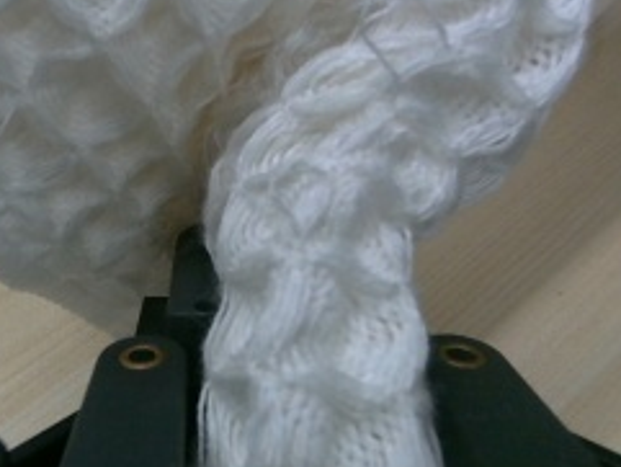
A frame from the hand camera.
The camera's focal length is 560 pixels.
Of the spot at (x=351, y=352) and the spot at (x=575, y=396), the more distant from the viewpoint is the spot at (x=575, y=396).
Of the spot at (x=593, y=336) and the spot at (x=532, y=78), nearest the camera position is the spot at (x=532, y=78).
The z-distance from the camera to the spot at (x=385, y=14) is 3 inches.
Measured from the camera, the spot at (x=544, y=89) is 4 inches away.
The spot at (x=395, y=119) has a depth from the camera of 3 inches.
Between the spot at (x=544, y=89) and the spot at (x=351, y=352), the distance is 2 inches.
